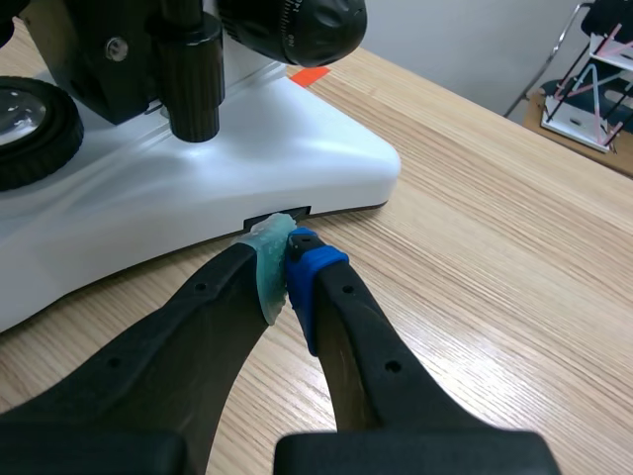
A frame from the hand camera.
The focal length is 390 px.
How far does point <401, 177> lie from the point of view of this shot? 12.0 inches
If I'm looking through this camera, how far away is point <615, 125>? 34.5 inches
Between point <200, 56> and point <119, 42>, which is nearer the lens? Point <200, 56>
